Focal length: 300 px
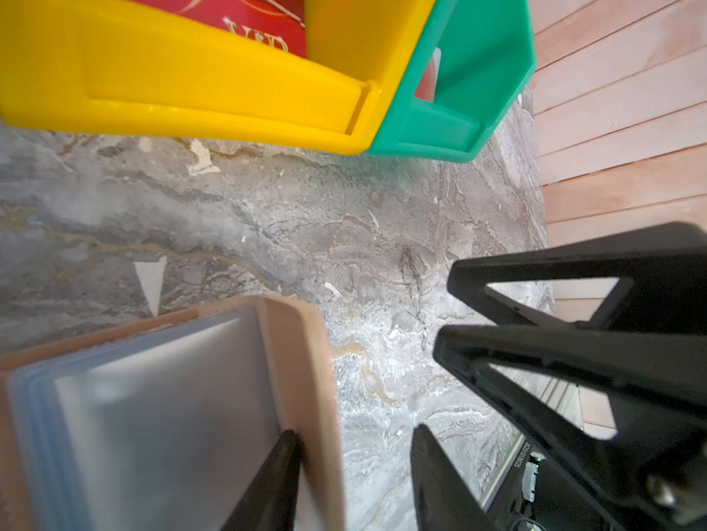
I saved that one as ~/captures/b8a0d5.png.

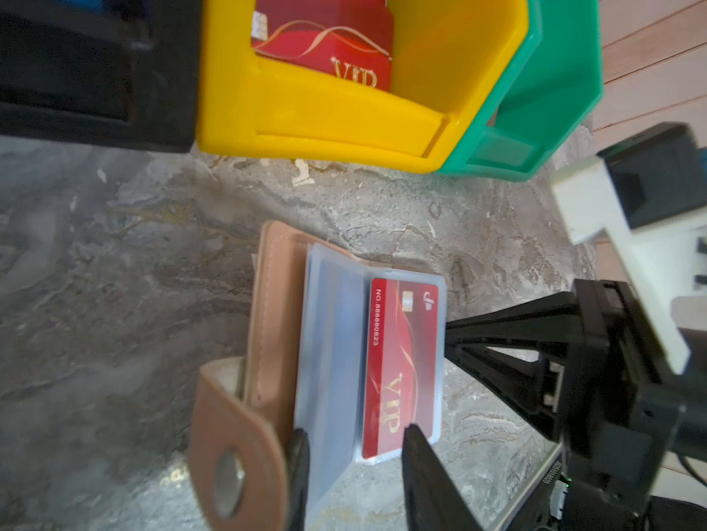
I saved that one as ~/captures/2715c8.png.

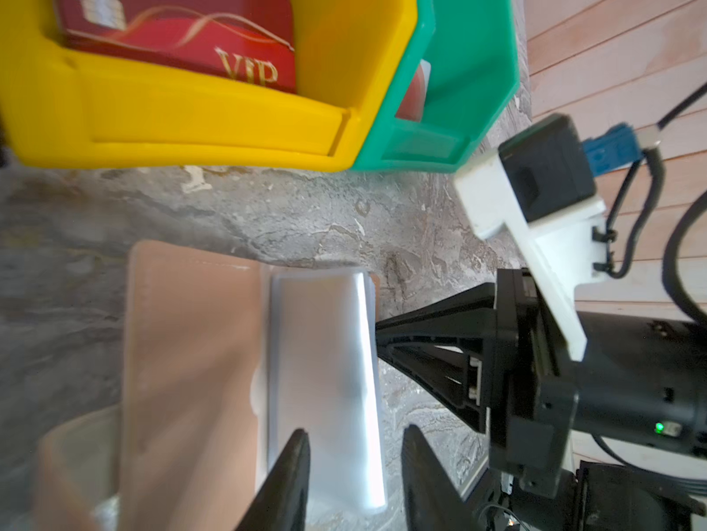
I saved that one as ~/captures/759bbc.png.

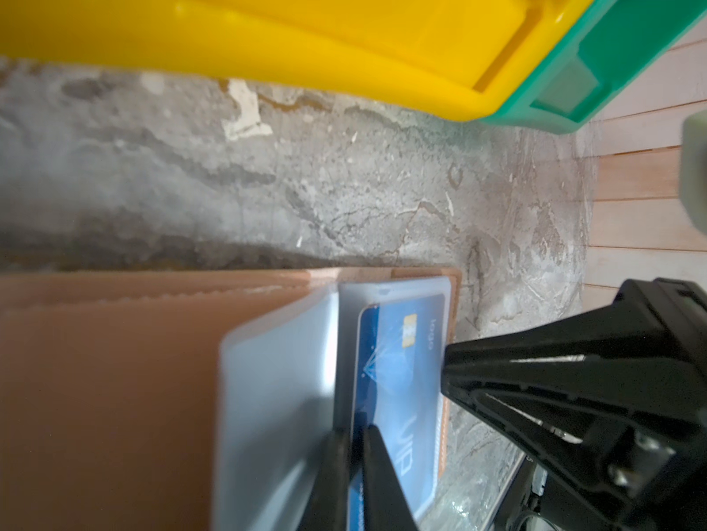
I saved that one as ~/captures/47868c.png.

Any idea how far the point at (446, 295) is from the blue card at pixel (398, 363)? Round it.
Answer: 0.04 meters
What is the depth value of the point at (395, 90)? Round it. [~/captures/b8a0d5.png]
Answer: 0.13 meters
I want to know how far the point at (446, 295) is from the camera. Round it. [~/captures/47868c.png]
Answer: 0.14 meters
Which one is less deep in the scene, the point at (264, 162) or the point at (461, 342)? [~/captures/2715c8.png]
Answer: The point at (264, 162)
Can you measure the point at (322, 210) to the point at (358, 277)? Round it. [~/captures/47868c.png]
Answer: 0.03 meters
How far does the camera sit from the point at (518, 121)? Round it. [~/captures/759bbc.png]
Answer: 0.44 meters
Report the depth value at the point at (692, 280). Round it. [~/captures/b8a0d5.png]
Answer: 0.09 meters
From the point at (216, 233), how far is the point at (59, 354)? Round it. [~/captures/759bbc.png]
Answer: 0.07 meters
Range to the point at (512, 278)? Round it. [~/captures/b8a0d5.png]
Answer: 0.11 meters
